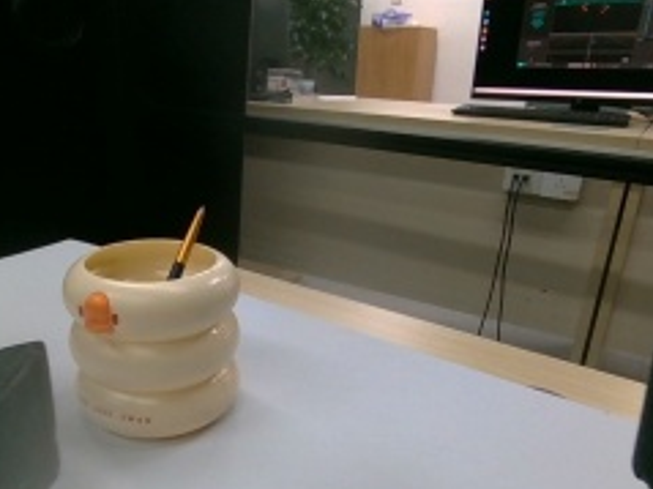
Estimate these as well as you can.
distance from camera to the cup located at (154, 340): 323mm
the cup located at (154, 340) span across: 98mm
